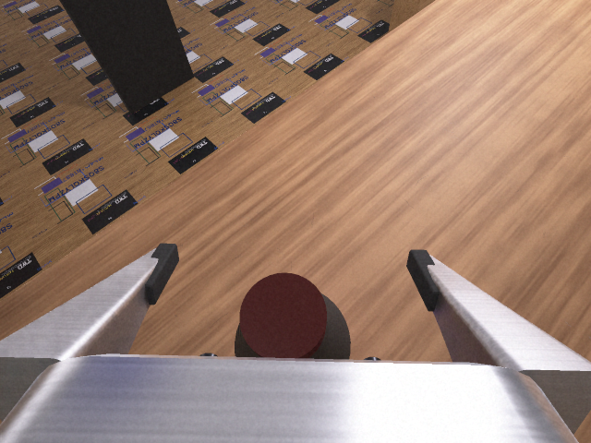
For the spot at pixel (x=14, y=13) versus the bottle located at (x=290, y=321), closer to the camera is the bottle located at (x=290, y=321).
The real-world distance between the bottle located at (x=290, y=321) and the spot at pixel (x=15, y=33) is approximately 256.0 centimeters.
Compared with the spot at pixel (x=409, y=207), the spot at pixel (x=170, y=44) is farther from the lens by 108.8 centimeters.
The distance from the camera to the spot at pixel (x=390, y=355) is 26.3 centimeters.
In this image, the depth of the spot at pixel (x=263, y=148) is roughly 37.4 centimeters.
Seen from the camera, the spot at pixel (x=95, y=174) lies at a depth of 133.6 centimeters.
Seen from the camera, the spot at pixel (x=15, y=33) lies at a depth of 186.1 centimeters.
